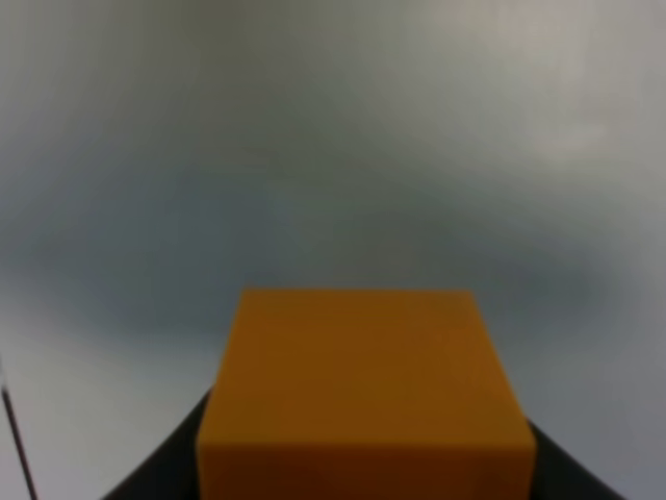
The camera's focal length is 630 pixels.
1. Along the viewing direction, how far away is the surface at (408, 145)? Reply in plain English.
That's 13.9 cm.
2. Camera distance of the surface at (137, 18)? Reply in plain English.
13.3 cm.
3. Q: distance between the surface at (155, 116) and the surface at (260, 203)? Reply in plain English.
Looks like 3.0 cm.
4. At what distance from the camera does the surface at (415, 85) appear? Reply in plain English.
13.5 cm from the camera.
5. How far away does the surface at (287, 159) sit from the point where this was shot? Reply in plain English.
The camera is 14.2 cm from the surface at (287, 159).
6. Need depth of the surface at (365, 39) from the camera. Reply in plain English.
13.1 cm from the camera.
